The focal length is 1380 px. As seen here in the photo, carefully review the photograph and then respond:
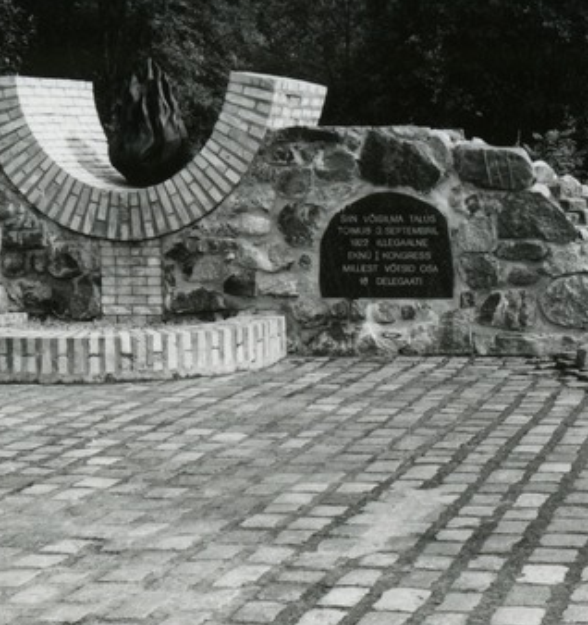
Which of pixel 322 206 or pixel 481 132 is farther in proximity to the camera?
pixel 481 132

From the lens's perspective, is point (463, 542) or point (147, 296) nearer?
point (463, 542)

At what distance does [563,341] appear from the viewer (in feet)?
30.0

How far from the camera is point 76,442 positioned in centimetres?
685

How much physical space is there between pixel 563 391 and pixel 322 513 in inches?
114

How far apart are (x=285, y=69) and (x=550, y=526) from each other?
22535mm

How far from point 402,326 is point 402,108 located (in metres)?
12.2

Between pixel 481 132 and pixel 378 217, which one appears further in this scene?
pixel 481 132

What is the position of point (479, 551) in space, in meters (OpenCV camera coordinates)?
(0.65, 0.83, 4.79)

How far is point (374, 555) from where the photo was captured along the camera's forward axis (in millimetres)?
4800

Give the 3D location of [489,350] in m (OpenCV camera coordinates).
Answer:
(1.32, 0.26, 9.24)

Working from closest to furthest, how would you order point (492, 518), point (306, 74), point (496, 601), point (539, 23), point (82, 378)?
point (496, 601), point (492, 518), point (82, 378), point (539, 23), point (306, 74)

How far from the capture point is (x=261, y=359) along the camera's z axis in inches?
354

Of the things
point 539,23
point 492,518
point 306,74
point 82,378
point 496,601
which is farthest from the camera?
point 306,74

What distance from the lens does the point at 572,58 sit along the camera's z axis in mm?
19399

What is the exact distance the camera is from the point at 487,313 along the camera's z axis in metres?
9.23

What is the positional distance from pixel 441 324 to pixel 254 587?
16.4ft

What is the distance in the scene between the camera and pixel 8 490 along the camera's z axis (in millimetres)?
5957

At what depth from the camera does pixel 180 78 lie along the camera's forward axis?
72.7ft

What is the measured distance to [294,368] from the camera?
351 inches

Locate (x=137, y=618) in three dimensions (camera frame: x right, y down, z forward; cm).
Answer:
(-46, 92, 427)

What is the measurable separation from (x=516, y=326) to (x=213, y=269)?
2143 millimetres

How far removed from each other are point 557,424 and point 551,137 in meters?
9.95
